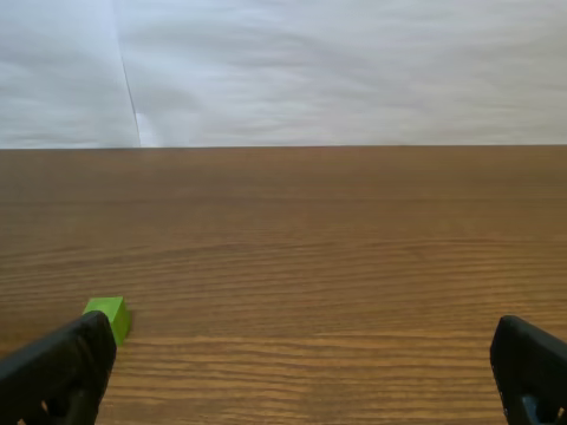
**What's the straight-line gap from fingertip to the small green hard-edged cube seen at (106,302)? Use a full sentence.**
The gap between the jaw tips and the small green hard-edged cube seen at (106,302) is about 0.261 m.

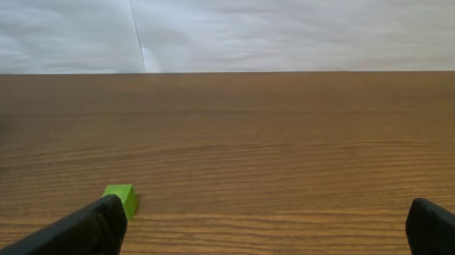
**What's the straight-line gap from fingertip to the small green hard-edged cube seen at (118,188)? Use a full sentence.**
The gap between the jaw tips and the small green hard-edged cube seen at (118,188) is about 0.262 m.

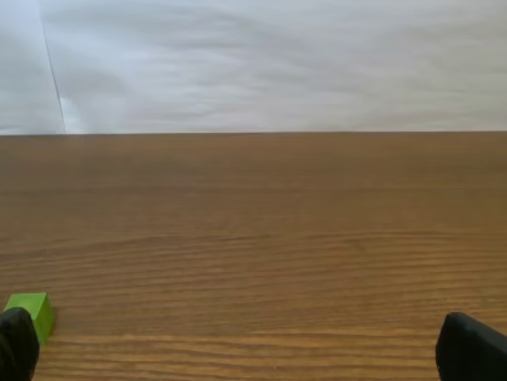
**What's the straight-line gap from fingertip to the small green hard-edged cube seen at (38,305)? Use a full sentence.**
The gap between the jaw tips and the small green hard-edged cube seen at (38,305) is about 0.252 m.

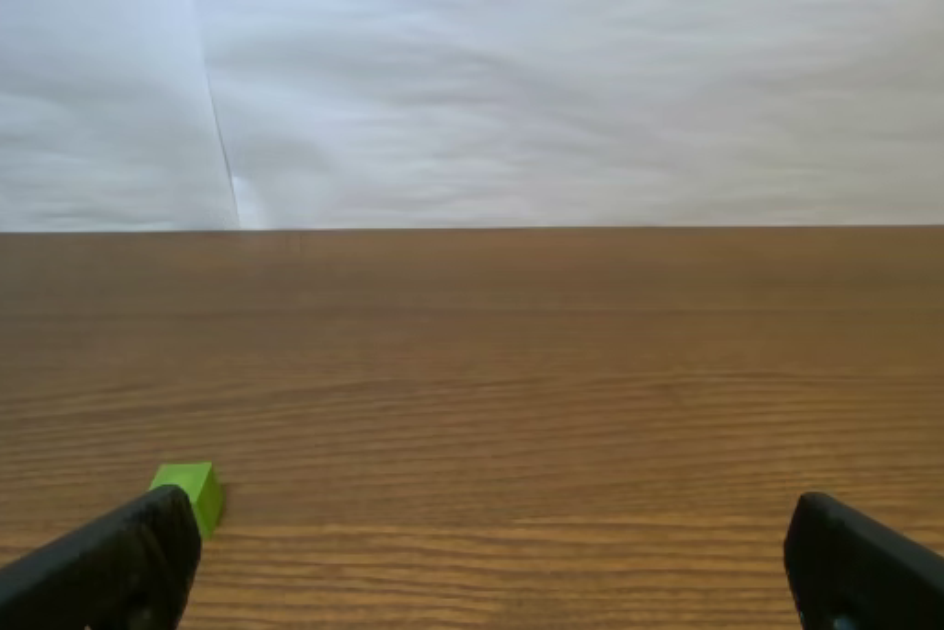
**What's the straight-line gap from fingertip to the small green hard-edged cube seen at (210,500)? Use a full sentence.**
The gap between the jaw tips and the small green hard-edged cube seen at (210,500) is about 0.252 m.

